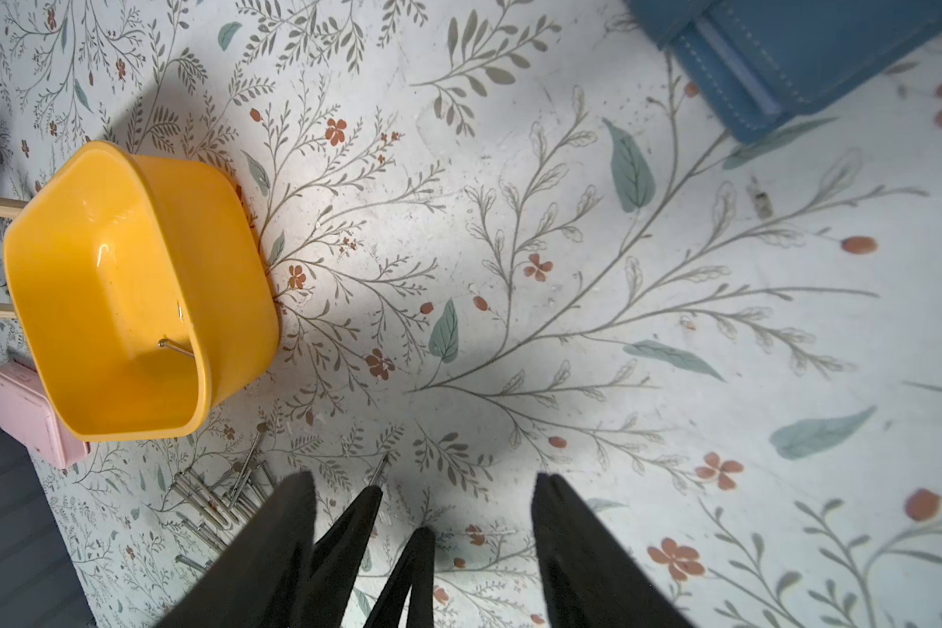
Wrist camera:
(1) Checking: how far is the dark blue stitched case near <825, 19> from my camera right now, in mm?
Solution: About 110 mm
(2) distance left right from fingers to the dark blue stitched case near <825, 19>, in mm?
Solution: Right by 110 mm
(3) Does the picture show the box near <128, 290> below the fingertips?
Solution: No
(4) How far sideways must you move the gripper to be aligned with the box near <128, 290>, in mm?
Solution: Left by 275 mm
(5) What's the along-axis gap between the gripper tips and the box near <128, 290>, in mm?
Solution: About 246 mm
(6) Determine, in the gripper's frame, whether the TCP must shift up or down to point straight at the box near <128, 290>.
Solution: Down
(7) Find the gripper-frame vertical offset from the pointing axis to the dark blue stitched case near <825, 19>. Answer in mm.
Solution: Up by 97 mm
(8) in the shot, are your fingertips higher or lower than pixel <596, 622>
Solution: Higher
